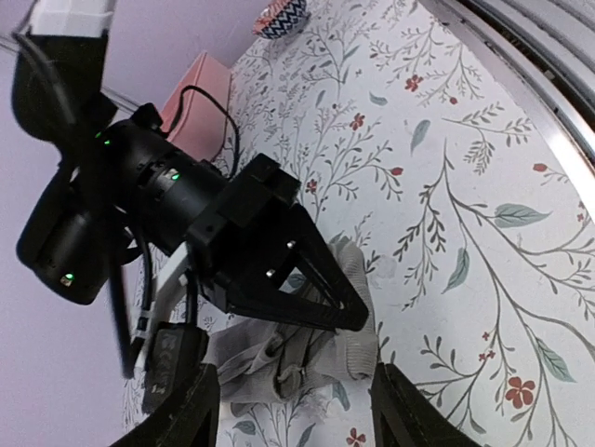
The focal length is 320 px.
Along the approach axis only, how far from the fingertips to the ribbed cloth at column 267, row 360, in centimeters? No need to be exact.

about 9 cm

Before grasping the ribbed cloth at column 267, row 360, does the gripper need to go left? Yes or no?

yes

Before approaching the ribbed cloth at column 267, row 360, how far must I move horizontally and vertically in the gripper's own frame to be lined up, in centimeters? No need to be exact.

2 cm left and 10 cm down

